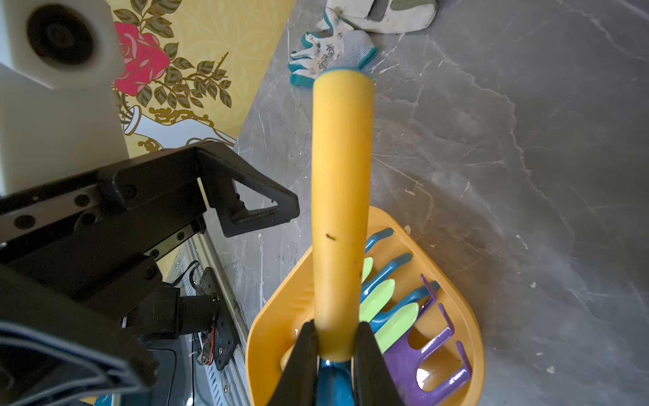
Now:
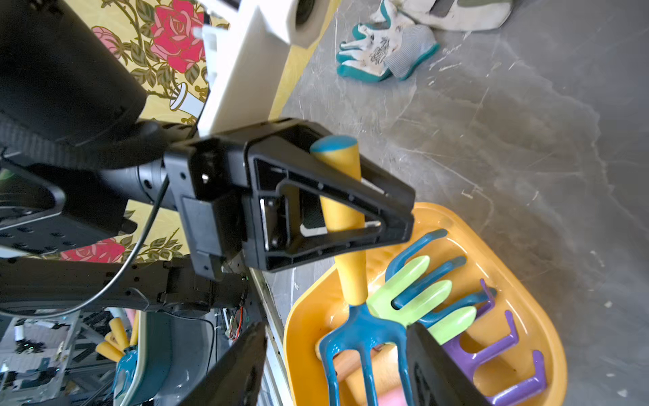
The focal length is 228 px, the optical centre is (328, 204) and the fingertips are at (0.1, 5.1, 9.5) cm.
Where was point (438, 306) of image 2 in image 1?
[385, 306]
